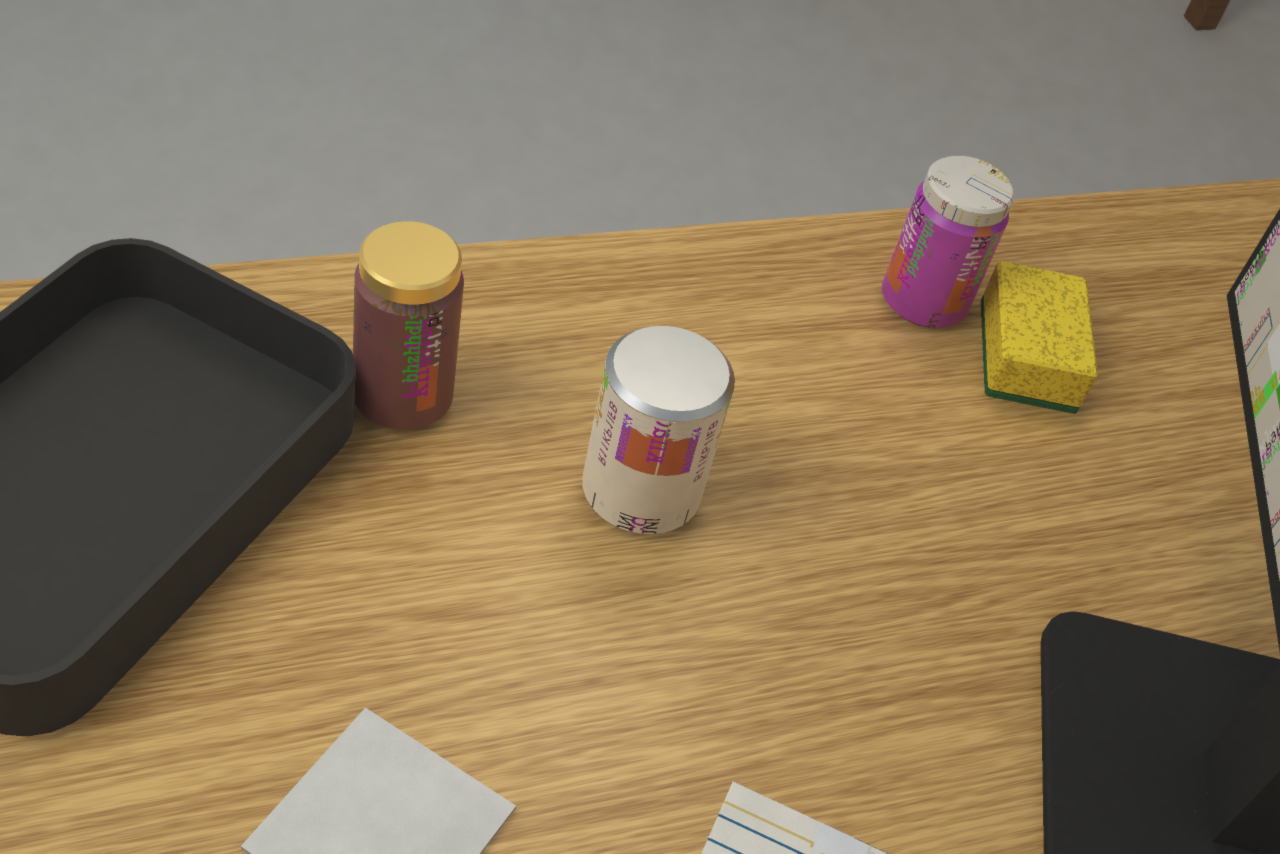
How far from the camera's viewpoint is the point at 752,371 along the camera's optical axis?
1.00 metres

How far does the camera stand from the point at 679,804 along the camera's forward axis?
78.1 cm

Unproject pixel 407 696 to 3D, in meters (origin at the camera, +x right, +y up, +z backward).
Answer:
(-0.124, -0.144, -0.798)

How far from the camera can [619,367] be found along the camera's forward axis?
83.2 centimetres

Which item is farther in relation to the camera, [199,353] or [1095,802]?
[199,353]

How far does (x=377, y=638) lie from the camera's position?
0.82 m

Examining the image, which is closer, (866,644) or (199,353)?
(866,644)

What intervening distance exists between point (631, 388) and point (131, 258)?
0.34m

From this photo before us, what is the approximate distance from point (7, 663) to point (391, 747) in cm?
20.2

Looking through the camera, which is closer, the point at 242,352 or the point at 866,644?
the point at 866,644

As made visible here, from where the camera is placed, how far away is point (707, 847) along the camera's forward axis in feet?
2.42

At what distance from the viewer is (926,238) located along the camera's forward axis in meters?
1.01

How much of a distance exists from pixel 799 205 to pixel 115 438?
144.0 cm

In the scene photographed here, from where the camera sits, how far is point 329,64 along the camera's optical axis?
2.22 metres

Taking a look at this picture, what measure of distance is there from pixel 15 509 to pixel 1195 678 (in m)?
0.68

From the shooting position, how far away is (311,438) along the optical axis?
2.813 ft

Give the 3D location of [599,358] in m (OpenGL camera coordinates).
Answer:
(-0.027, 0.045, -0.990)
